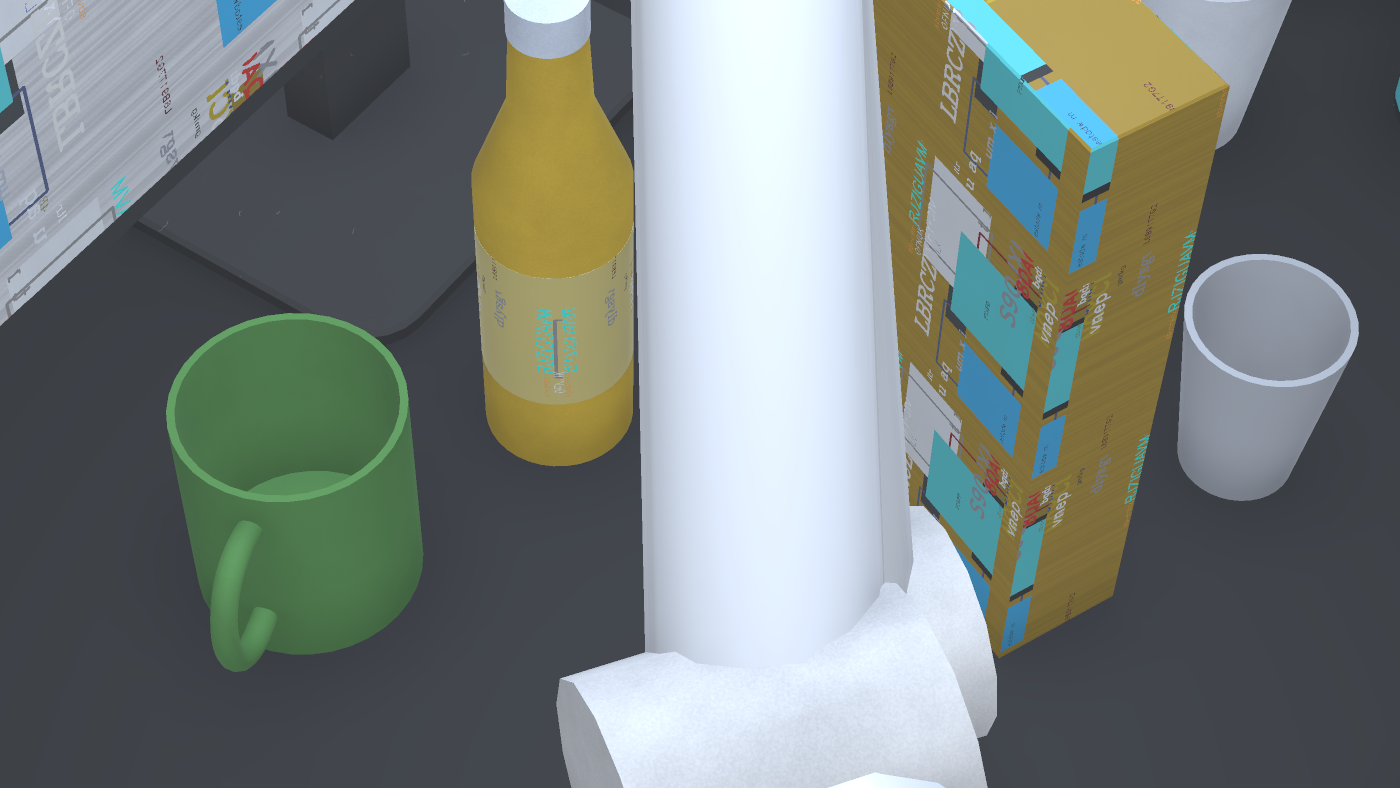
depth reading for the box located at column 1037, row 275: 95.0 centimeters
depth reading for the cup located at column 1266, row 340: 115.2 centimeters
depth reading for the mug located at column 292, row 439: 113.5 centimeters
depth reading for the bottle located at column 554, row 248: 105.8 centimeters
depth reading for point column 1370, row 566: 113.8 centimeters
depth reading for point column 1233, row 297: 113.5 centimeters
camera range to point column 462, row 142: 125.7 centimeters
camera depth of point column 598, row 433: 115.2 centimeters
